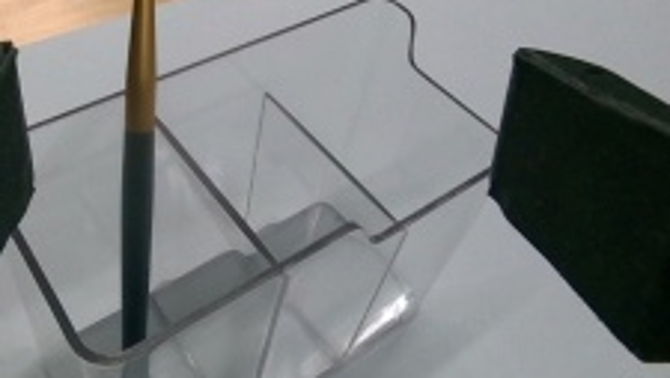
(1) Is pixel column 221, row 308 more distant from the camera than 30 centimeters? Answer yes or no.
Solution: No
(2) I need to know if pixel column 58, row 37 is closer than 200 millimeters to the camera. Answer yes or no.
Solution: No
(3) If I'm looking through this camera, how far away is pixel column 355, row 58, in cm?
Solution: It's 20.6 centimeters away.
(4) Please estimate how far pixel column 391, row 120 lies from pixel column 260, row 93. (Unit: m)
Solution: Straight line: 0.048 meters.
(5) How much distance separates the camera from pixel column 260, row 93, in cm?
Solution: About 18.8 centimeters from the camera.
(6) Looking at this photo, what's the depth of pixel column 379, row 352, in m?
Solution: It's 0.235 meters away.
